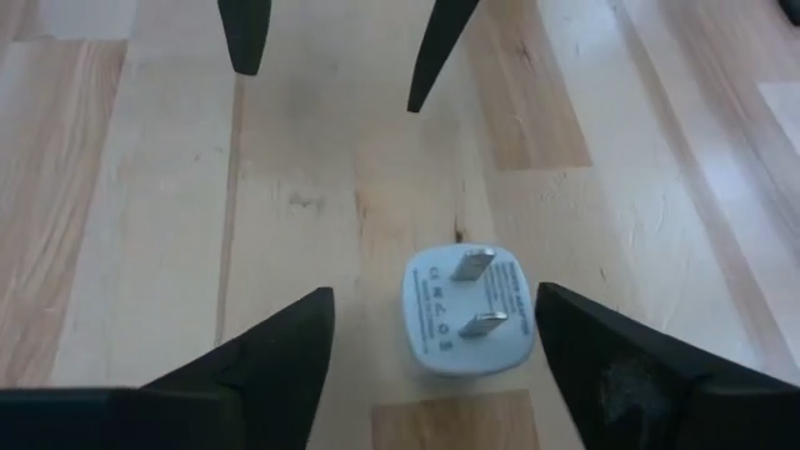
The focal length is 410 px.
Check whether the white plug located at 468,306 sits less than 4 centimetres away from the jaw tips. Answer in JSON. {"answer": true}
